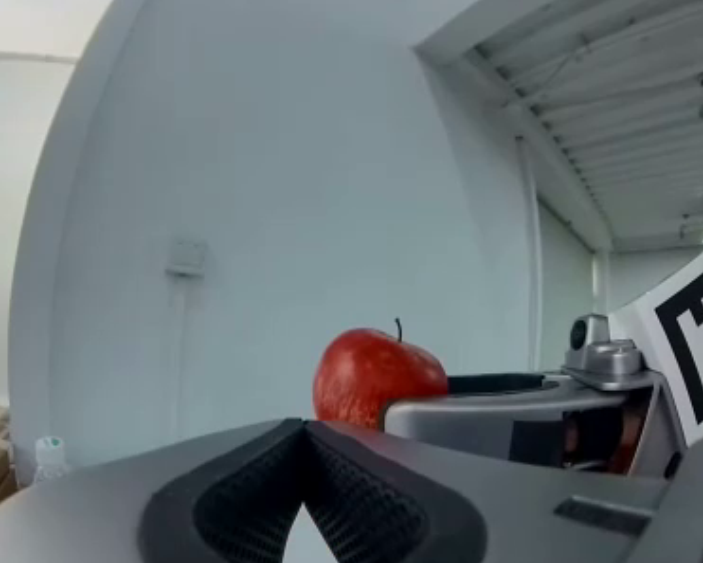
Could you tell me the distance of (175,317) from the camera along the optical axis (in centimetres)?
54.6

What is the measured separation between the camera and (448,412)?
0.365 feet

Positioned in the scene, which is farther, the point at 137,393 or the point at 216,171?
the point at 216,171

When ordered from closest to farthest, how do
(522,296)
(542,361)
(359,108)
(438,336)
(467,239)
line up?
(359,108) → (438,336) → (467,239) → (522,296) → (542,361)

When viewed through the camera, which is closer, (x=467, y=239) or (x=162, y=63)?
(x=162, y=63)

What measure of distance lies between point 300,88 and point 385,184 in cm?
41.4

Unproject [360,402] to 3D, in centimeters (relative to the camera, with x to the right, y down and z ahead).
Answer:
(0.6, 6.1, 13.9)

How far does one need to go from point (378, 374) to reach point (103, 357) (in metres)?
0.613

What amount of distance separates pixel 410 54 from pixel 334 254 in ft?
3.540

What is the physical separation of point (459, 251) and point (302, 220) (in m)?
0.734

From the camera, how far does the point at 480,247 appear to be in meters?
1.311

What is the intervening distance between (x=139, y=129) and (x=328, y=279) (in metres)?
0.618

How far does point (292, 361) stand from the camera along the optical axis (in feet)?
2.339

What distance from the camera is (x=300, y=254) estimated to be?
74.1 cm

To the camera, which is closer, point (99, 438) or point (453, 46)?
point (99, 438)

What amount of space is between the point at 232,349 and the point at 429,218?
32.90 inches

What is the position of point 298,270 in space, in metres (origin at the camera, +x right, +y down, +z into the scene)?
(-0.138, -0.030, 0.737)

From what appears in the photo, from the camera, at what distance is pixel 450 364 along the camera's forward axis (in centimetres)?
112.1

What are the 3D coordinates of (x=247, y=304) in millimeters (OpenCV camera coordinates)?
(-247, 55, 649)

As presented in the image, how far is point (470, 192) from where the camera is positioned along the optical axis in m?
1.296

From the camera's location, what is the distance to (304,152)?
2.505 ft

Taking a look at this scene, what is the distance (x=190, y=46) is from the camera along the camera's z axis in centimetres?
56.5

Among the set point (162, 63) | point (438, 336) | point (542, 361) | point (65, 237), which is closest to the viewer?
point (65, 237)
